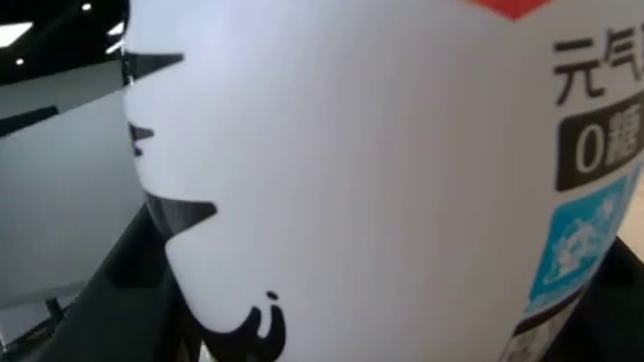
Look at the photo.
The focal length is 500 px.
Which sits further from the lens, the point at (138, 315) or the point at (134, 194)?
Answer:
The point at (134, 194) is further.
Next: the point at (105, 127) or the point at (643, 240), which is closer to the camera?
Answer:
The closer one is the point at (643, 240).
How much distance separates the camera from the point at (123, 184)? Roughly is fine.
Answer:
Somewhere near 73 cm.
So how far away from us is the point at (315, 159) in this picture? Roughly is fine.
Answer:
6 cm from the camera.
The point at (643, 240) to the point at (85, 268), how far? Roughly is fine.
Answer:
roughly 74 cm
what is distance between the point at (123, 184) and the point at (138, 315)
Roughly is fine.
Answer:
That's roughly 71 cm.
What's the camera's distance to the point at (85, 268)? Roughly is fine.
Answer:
About 77 cm.
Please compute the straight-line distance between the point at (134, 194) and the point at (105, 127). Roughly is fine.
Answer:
They're about 11 cm apart.
